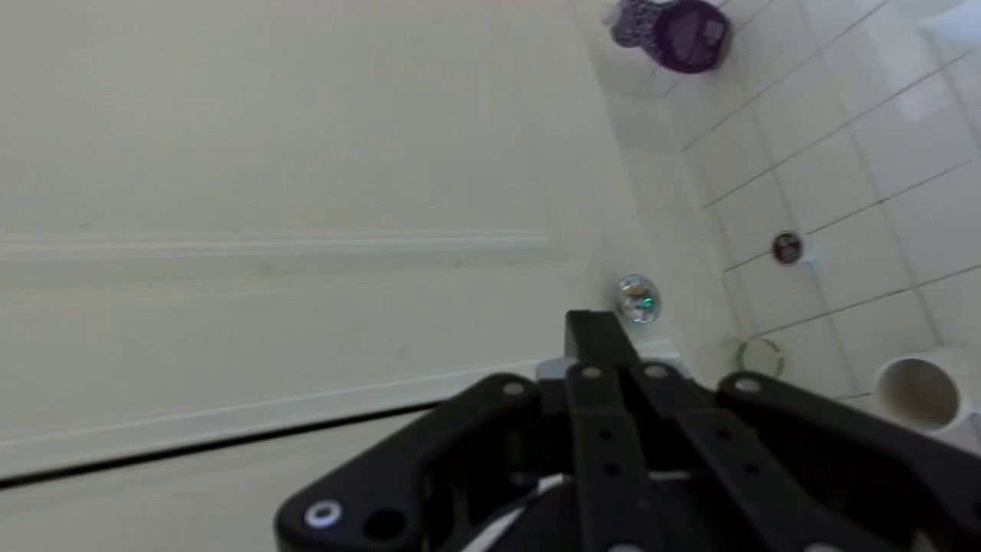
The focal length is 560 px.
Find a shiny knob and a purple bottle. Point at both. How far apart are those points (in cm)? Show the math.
Shiny knob: at (637, 300), depth ≈ 34.5 cm
Purple bottle: at (689, 35), depth ≈ 83.5 cm
Offset in the image plane ≈ 42.6 cm
Depth offset = 83.5 - 34.5 = 49.0 cm
Distance = √(offset in the image plane² + depth offset²) = √(42.6² + 49.0²) = 64.9 cm
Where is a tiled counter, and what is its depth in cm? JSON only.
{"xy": [828, 146], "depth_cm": 74.9}
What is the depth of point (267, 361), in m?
0.244
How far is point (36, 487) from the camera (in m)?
0.201
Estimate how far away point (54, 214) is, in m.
0.223
